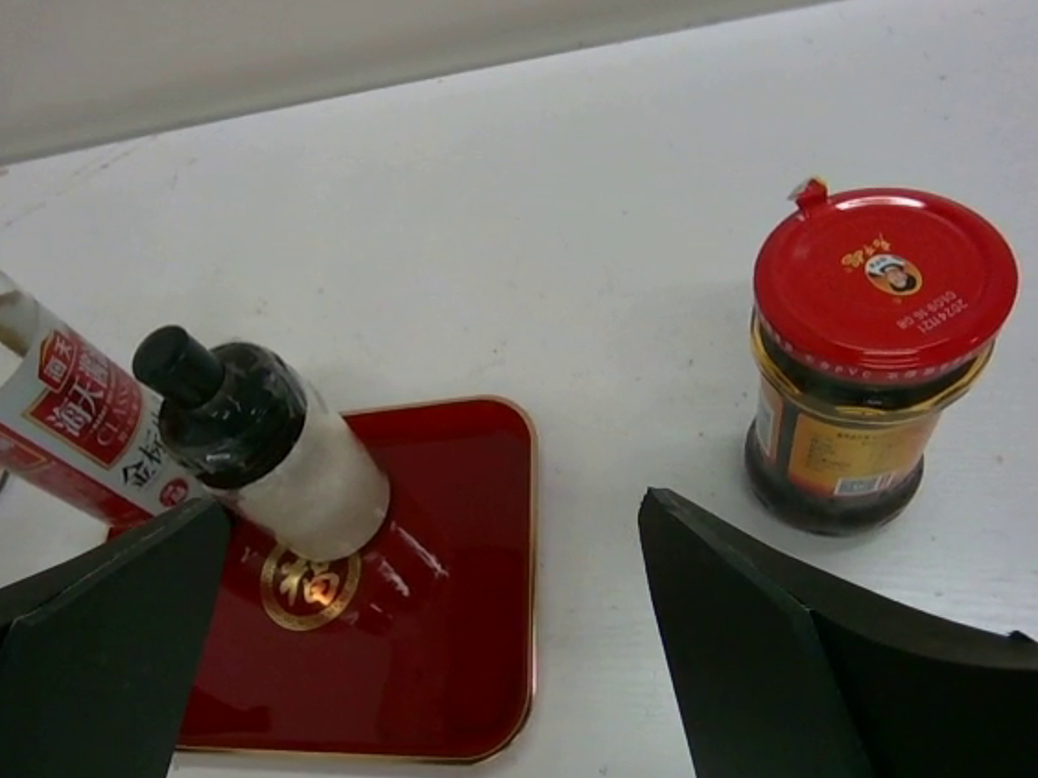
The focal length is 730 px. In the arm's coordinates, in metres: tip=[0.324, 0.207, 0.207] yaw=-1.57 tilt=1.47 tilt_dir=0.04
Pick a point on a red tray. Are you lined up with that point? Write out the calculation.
Red tray: at (452, 668)
Going straight down, the gripper lands at: (590, 703)
Error right in the picture ≈ -0.058 m
Error up in the picture ≈ 0.018 m
Picture right, in the arm's axes = (cos(yaw), sin(yaw)) = (cos(-1.57), sin(-1.57)) = (0.001, -1.000)
Picture up, in the arm's axes = (-sin(yaw), cos(yaw)) = (1.000, 0.001)
Move = error right · picture right + error up · picture up = -0.058 · (0.001, -1.000) + 0.018 · (1.000, 0.001) = (0.018, 0.058) m
Goal = tip + move = (0.324, 0.207) + (0.018, 0.058) = (0.342, 0.265) m
Distance to move = √(0.018² + 0.058²) = 0.061 m
Lined up (within 0.02 m)? 0.061 ≥ 0.02, so no
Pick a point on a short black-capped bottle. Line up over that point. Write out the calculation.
Short black-capped bottle: at (259, 437)
Going straight down, the gripper lands at: (590, 703)
Error right in the picture ≈ -0.098 m
Error up in the picture ≈ 0.081 m
Picture right, in the arm's axes = (cos(yaw), sin(yaw)) = (cos(-1.57), sin(-1.57)) = (0.001, -1.000)
Picture up, in the arm's axes = (-sin(yaw), cos(yaw)) = (1.000, 0.001)
Move = error right · picture right + error up · picture up = -0.098 · (0.001, -1.000) + 0.081 · (1.000, 0.001) = (0.081, 0.098) m
Goal = tip + move = (0.324, 0.207) + (0.081, 0.098) = (0.405, 0.305) m
Distance to move = √(0.081² + 0.098²) = 0.127 m
Lined up to begin with (within 0.02 m)? 0.127 ≥ 0.02, so no
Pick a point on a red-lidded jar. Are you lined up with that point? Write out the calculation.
Red-lidded jar: at (885, 354)
Going straight down, the gripper lands at: (590, 703)
Error right in the picture ≈ 0.108 m
Error up in the picture ≈ 0.052 m
Picture right, in the arm's axes = (cos(yaw), sin(yaw)) = (cos(-1.57), sin(-1.57)) = (0.001, -1.000)
Picture up, in the arm's axes = (-sin(yaw), cos(yaw)) = (1.000, 0.001)
Move = error right · picture right + error up · picture up = 0.108 · (0.001, -1.000) + 0.052 · (1.000, 0.001) = (0.052, -0.108) m
Goal = tip + move = (0.324, 0.207) + (0.052, -0.108) = (0.376, 0.099) m
Distance to move = √(0.052² + (-0.108)²) = 0.120 m
Lined up (within 0.02 m)? 0.120 ≥ 0.02, so no
